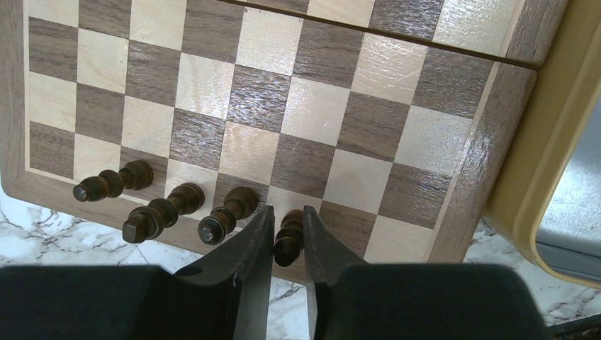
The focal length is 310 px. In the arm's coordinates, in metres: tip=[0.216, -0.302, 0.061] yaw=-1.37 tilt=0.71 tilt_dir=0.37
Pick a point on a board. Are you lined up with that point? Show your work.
Board: at (343, 118)
Going straight down, the gripper lands at: (295, 200)
Gap right in the image: about 0.025 m
Gap up in the image: about 0.045 m
Image right, in the arm's axes = (cos(yaw), sin(yaw)) = (cos(-1.37), sin(-1.37)) = (0.199, -0.980)
Image up, in the arm's axes = (-sin(yaw), cos(yaw)) = (0.980, 0.199)
Move = gap right * image right + gap up * image up = 0.025 * (0.199, -0.980) + 0.045 * (0.980, 0.199) = (0.049, -0.016) m
New position = tip + move = (0.216, -0.302) + (0.049, -0.016) = (0.265, -0.318) m
Distance to move = sqrt(0.049^2 + (-0.016)^2) = 0.052 m
Lined up (within 0.02 m)? 0.052 >= 0.02, so no
